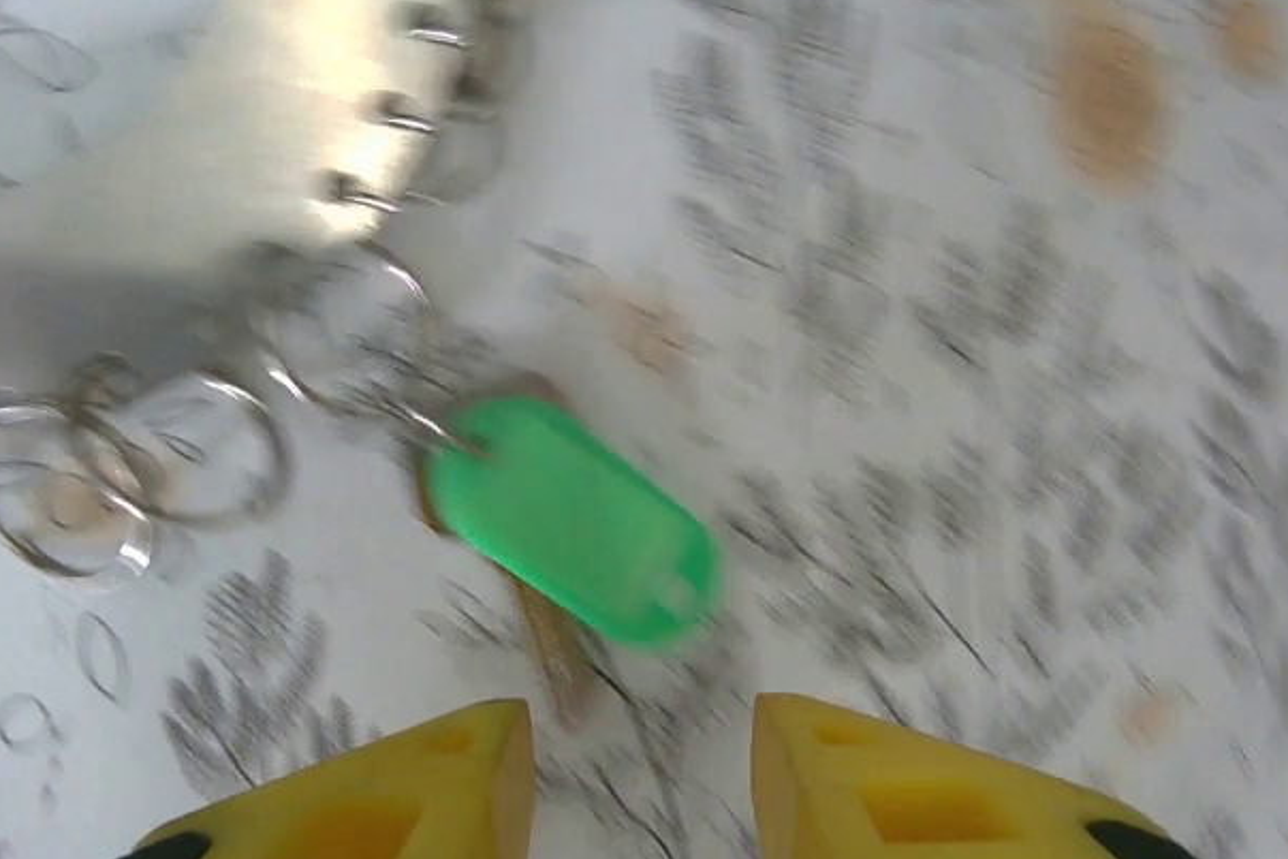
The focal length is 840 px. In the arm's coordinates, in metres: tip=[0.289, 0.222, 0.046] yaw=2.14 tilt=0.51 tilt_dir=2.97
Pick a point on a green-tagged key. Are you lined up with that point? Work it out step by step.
Green-tagged key: pixel (539, 498)
Where the gripper would land: (563, 645)
Error right in the picture ≈ -0.005 m
Error up in the picture ≈ 0.023 m
Picture right, in the arm's axes = (cos(yaw), sin(yaw)) = (cos(2.14), sin(2.14)) = (-0.539, 0.842)
Picture up, in the arm's axes = (-sin(yaw), cos(yaw)) = (-0.842, -0.539)
Move = error right * picture right + error up * picture up = -0.005 * (-0.539, 0.842) + 0.023 * (-0.842, -0.539) = (-0.017, -0.017) m
New position = tip + move = (0.289, 0.222) + (-0.017, -0.017) = (0.272, 0.205) m
Distance to move = sqrt((-0.017)^2 + (-0.017)^2) = 0.024 m
Lined up (within 0.02 m)? 0.024 >= 0.02, so no
